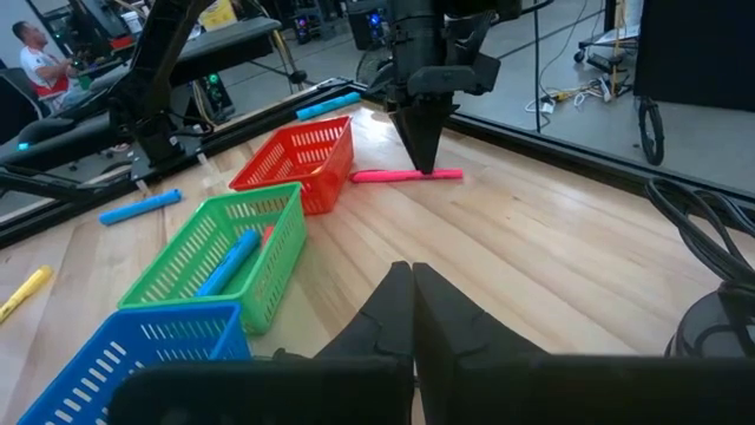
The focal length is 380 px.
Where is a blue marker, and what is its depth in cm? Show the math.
Location: (169, 198)
Opposite edges: (101, 220), (180, 194)
Span in the image = sqrt((180 - 101)^2 + (220 - 194)^2) = 83 px
Real span ≈ 12.2 cm
Depth = focal length * real span / span in the image = 380 * 12.2 / 83 = 55.9 cm
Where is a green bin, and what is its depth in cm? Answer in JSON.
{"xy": [234, 213], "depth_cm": 40.8}
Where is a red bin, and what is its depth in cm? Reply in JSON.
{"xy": [304, 155], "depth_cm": 53.5}
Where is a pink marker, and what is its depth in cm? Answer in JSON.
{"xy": [373, 176], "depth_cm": 45.2}
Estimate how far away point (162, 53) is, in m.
0.534
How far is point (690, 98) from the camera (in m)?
1.909
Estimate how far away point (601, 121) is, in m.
2.120
